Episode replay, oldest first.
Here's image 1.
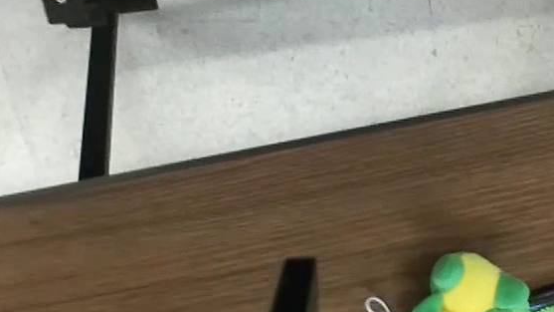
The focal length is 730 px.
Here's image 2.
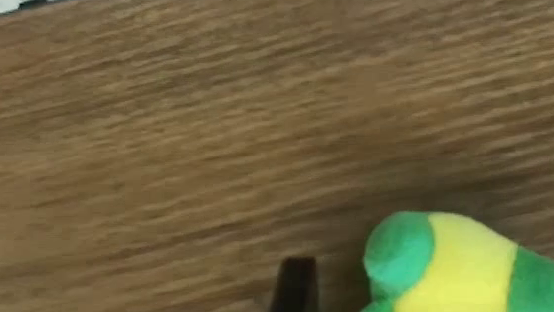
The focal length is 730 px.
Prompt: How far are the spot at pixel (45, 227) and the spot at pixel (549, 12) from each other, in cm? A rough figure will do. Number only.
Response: 14

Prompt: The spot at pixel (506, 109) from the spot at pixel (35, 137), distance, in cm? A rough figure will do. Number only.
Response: 12

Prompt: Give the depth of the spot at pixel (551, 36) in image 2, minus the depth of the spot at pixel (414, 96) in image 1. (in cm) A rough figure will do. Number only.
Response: -92

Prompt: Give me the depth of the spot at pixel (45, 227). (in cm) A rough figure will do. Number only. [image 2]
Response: 20

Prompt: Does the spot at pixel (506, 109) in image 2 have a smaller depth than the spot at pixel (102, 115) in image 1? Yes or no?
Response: yes

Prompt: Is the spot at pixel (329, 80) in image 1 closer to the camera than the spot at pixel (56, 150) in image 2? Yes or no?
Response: no

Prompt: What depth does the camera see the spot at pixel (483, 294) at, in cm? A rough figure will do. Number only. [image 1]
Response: 38

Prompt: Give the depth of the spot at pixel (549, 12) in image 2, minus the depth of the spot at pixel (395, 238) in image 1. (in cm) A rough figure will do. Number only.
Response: -21

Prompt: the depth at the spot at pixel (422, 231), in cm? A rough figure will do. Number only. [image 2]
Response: 18

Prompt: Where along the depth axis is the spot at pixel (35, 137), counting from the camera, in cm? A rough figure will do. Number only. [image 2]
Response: 20

